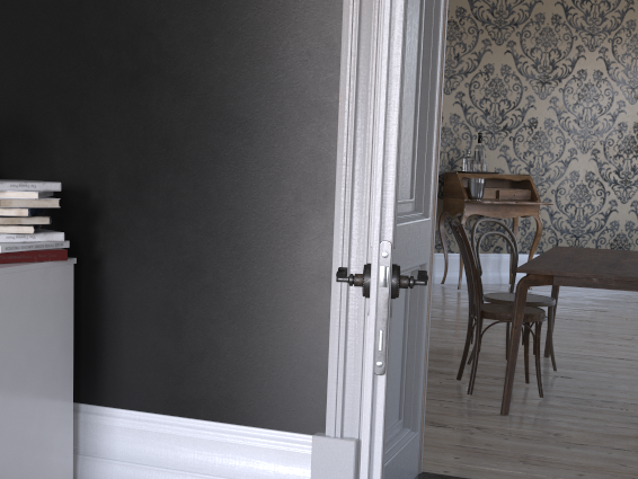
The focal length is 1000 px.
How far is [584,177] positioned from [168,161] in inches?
336

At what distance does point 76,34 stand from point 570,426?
300 centimetres

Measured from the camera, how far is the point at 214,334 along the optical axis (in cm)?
349

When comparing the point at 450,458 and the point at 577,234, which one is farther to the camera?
the point at 577,234

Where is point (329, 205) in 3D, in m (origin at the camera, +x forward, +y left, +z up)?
(3.31, -0.03, 0.11)

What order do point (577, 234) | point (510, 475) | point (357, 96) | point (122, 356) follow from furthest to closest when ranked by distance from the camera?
point (577, 234)
point (510, 475)
point (122, 356)
point (357, 96)

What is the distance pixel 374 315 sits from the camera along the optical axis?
2.20m

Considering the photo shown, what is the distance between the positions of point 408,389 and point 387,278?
5.78 feet

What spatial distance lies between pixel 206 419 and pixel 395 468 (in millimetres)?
713

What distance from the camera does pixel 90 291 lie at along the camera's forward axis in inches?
143

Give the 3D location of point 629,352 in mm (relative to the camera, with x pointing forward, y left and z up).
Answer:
(7106, -2195, -800)

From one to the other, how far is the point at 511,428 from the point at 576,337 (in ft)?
9.77

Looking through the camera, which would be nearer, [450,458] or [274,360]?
[274,360]

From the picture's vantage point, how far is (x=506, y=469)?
4172 mm

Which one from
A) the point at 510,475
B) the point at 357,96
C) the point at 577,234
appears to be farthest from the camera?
the point at 577,234

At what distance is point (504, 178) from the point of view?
10.5 meters

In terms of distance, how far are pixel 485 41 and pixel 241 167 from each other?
792 centimetres

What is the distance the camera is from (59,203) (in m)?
3.66

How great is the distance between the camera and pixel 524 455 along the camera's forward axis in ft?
14.4

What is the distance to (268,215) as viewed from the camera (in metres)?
3.39

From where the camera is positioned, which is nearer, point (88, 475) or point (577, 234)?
point (88, 475)

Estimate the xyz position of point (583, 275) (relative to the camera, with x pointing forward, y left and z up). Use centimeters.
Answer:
(496, -130, -18)

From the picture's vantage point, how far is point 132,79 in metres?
3.53
